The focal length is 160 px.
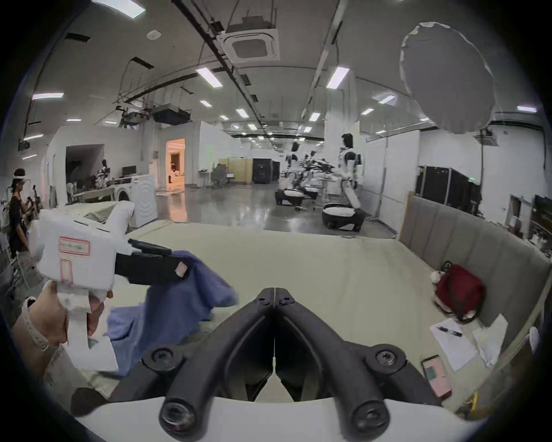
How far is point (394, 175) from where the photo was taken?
95.54 inches

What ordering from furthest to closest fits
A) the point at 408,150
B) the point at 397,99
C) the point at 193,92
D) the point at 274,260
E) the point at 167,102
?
the point at 193,92 > the point at 167,102 > the point at 397,99 > the point at 408,150 > the point at 274,260

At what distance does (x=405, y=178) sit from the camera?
208.5 cm

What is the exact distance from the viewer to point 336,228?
2.474 meters

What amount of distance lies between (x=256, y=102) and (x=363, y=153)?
6.796 metres

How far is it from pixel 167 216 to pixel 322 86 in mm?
7333

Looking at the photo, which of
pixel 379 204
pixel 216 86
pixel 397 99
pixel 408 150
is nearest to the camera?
pixel 408 150

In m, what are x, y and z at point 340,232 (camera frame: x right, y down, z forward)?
(0.995, 0.182, 2.402)

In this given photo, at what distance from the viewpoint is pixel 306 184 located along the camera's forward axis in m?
4.997

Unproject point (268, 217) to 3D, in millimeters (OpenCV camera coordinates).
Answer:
(-147, -78, 3096)

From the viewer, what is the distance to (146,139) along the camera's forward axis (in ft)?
17.257

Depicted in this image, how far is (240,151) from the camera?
7.977 metres

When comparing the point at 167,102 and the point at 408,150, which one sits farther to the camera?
the point at 167,102

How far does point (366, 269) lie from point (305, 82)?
774.8cm

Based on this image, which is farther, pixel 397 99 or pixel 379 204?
pixel 397 99

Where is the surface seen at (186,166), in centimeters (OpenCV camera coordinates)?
(-402.3, -245.9, 632.7)

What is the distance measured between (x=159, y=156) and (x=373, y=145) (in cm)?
859.5

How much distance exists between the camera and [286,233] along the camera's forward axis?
3.580 ft

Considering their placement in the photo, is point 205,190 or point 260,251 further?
point 205,190

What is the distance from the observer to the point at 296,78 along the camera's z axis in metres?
5.143

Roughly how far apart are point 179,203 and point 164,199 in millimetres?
934

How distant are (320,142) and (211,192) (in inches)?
230.22

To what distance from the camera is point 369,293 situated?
0.516 m
